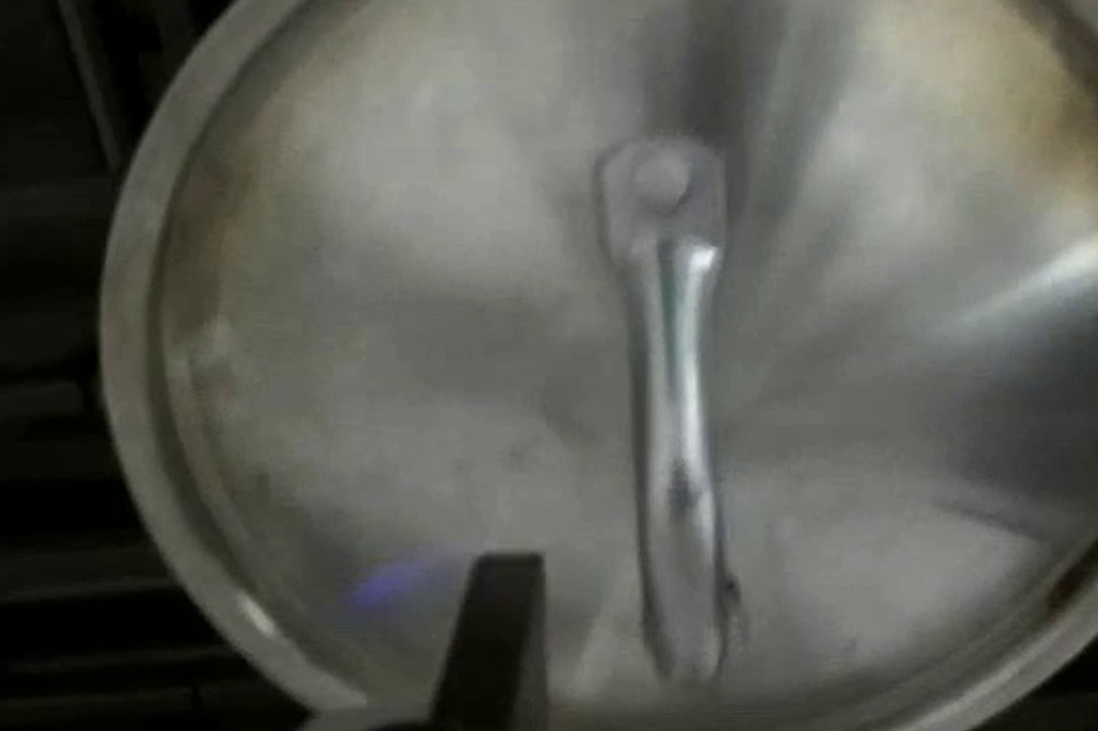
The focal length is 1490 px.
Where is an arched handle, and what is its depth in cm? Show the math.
Location: (665, 174)
Edge pixels: (655, 140), (709, 681)
Span in pixels = √((709 − 655)² + (681 − 140)²) = 544 px
True span ≈ 8.5 cm
Depth = focal length × true span / span in pixels = 1490 × 8.5 / 544 = 23.3 cm
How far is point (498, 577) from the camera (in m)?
0.146
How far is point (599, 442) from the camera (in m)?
0.256
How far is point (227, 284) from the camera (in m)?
0.248
